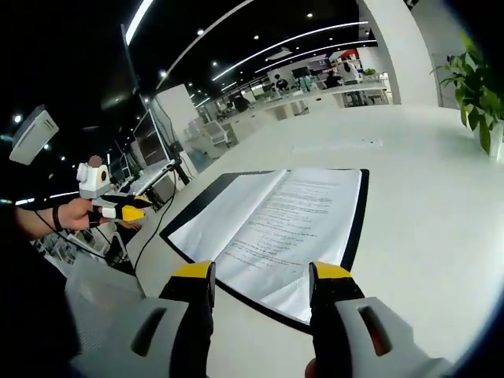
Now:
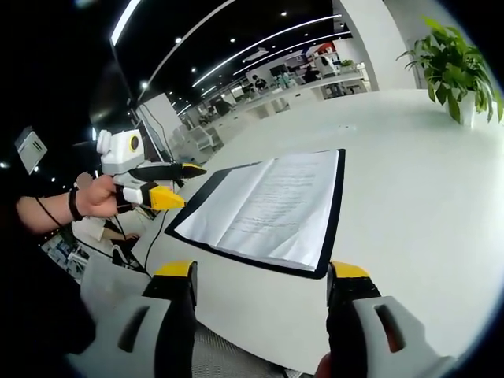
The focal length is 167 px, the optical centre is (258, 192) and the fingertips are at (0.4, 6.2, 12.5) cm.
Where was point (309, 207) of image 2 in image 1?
[320, 244]
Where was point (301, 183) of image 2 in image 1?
[314, 209]
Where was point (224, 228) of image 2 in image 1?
[217, 250]
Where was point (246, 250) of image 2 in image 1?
[238, 285]
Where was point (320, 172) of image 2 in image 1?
[338, 197]
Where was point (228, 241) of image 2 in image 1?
[220, 268]
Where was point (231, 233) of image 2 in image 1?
[224, 259]
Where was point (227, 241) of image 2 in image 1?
[219, 267]
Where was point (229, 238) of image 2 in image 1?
[221, 264]
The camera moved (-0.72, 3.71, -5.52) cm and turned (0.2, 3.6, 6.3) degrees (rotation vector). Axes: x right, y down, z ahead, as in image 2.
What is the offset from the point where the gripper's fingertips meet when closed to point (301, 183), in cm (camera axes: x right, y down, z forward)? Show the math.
In image 1: (314, 209)
Lens distortion: small
Without the rotation = (314, 209) rotated by (-0.2, -3.6, -6.3) degrees = (304, 204)
Disparity in y = 204 − 183 = 21 px
Pixels from centre = 204 − 192 = 12 px
Depth = (focal length × move down − pixels from centre × move ahead) ÷ disparity = (167 × 3.71 − 12 × (-5.52)) ÷ 21 = (619.57 − (-66.24)) ÷ 21 = 685.81 ÷ 21 = 32.7 cm
Right of the camera ≈ 8.7 cm
Down from the camera ≈ -1.8 cm
From the fingertips = (right, down, depth) − fingertips = (8.7, -1.8, 32.7) − (0.4, 6.2, 12.5) = (8.3, -8.0, 20.2) cm
If I closed now, would that point be between the fingertips? no
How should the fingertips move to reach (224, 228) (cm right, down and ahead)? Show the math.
In image 1: (217, 250)
Lens distortion: too large to triangulate
Estimated depth ≈ 32.6 cm
Right of the camera ≈ -6.9 cm
Down from the camera ≈ 7.3 cm
From the fingertips = (right, down, depth) − fingertips = (-6.9, 7.3, 32.6) − (0.4, 6.2, 12.5) = (-7.3, 1.1, 20.1) cm
If I closed now, would that point be between the fingertips? no
